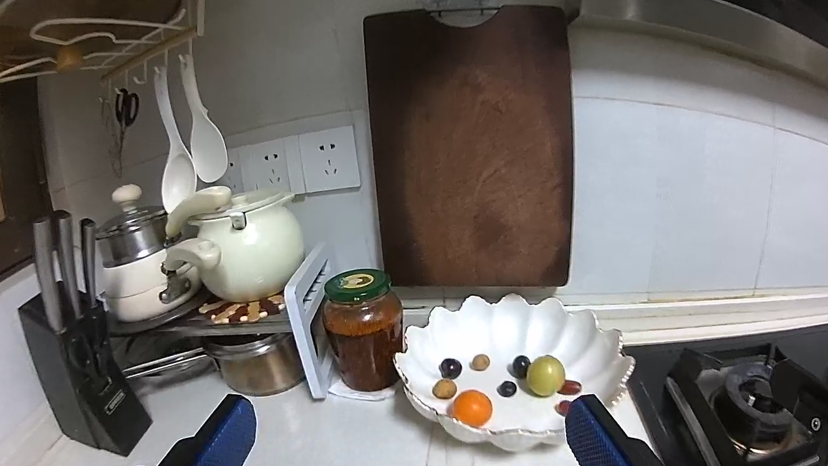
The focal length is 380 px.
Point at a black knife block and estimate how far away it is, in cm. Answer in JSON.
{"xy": [97, 409], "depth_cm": 34.6}
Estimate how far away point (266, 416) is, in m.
0.462
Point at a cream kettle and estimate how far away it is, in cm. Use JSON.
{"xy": [246, 251], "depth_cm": 43.6}
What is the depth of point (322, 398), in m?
0.491
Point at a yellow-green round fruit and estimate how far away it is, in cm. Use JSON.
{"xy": [544, 375], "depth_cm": 42.2}
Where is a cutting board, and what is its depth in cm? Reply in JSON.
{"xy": [471, 130], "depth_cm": 45.6}
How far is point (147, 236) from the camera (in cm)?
44.5
